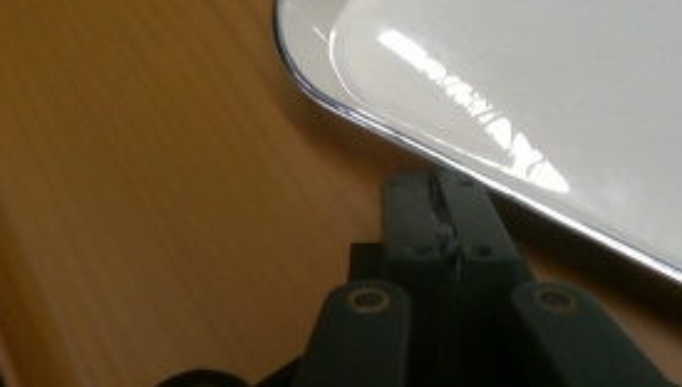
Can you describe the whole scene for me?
A brown surface with a wood grain fills much of the view, and a glossy whitish tray or dish with a shiny rim lies at the upper right. Bright light reflects off the dish in a broken streak. The dark jaws of a gripper reach in from the bottom.

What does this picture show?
A dark gripper with its jaws closed is next to the edge of a shiny, pale tray-like object on a brown wood-grain surface.

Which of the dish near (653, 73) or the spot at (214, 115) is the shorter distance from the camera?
The dish near (653, 73).

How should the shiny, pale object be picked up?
Grip it gently by the rim and keep it level, since its glossy surface could be slippery or get scratched.

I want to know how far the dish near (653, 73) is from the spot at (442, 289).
80 mm.

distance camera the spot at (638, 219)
96 mm.

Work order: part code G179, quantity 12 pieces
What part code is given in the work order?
The part code is G179.

